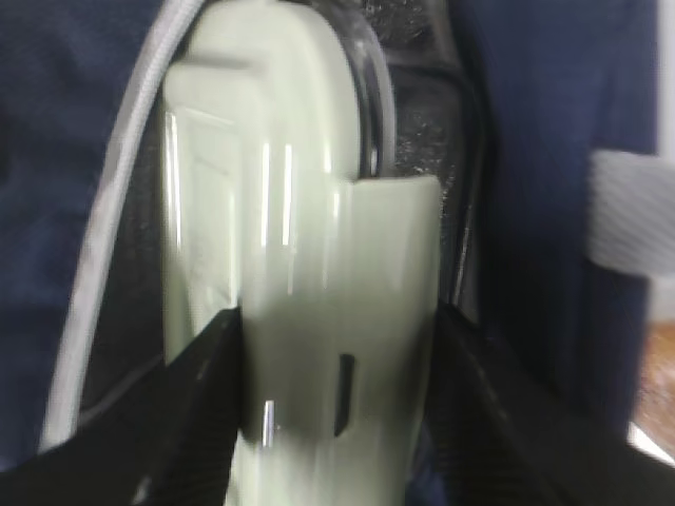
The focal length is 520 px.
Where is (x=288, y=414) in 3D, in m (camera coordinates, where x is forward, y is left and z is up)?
(0.099, 0.010, -0.034)

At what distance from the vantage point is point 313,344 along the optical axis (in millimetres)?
94

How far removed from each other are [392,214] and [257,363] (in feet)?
0.131

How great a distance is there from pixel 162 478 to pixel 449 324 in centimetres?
6.1

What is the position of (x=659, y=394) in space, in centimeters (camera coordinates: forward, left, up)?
(19.4, -11.9, -6.0)

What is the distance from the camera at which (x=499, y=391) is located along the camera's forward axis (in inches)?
3.25

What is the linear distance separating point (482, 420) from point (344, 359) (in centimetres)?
2.5

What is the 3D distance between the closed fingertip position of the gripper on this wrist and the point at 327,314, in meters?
0.032

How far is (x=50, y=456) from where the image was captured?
6.6 centimetres

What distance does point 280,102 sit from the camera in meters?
0.093

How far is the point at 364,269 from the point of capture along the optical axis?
0.089 metres

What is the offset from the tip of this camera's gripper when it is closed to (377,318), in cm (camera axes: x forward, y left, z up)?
(-3.0, -0.8, 1.0)

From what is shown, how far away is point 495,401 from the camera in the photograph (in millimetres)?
81

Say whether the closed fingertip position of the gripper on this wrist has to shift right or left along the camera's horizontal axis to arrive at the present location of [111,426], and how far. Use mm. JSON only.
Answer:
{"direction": "left", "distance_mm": 31}

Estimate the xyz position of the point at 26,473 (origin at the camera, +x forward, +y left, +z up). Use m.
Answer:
(0.062, 0.037, -0.028)

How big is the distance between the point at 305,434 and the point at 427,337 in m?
0.030

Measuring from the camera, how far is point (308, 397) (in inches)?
3.79

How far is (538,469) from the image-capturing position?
0.063 m

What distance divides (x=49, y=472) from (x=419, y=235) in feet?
0.206

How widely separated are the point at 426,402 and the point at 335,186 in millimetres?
58

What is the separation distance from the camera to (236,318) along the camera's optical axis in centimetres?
11.1
